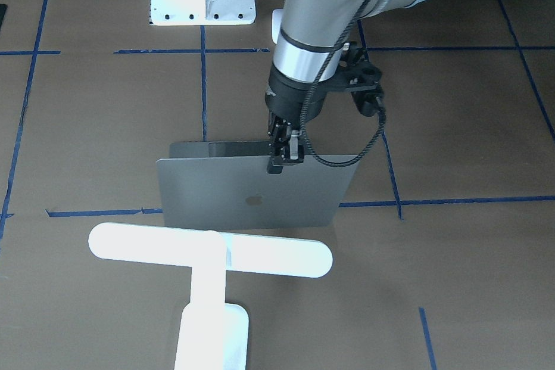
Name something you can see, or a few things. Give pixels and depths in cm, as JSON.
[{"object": "white desk lamp", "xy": [213, 336], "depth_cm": 41.6}]
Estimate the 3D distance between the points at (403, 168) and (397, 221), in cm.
12.0
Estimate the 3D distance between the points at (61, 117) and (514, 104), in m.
1.047
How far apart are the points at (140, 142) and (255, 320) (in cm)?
43.4
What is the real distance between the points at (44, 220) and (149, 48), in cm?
46.4
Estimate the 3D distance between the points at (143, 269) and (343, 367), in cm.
40.4
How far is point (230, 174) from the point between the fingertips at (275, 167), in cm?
6.9
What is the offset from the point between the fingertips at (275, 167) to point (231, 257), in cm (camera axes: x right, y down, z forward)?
-6.5, 9.9, -16.0
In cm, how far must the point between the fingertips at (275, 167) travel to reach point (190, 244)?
21.1
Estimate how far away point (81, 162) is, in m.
0.867
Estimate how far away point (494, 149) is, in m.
0.924
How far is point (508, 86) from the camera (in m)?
0.998
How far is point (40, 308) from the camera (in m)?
0.749
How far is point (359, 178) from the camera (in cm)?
88.0
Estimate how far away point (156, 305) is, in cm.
75.5
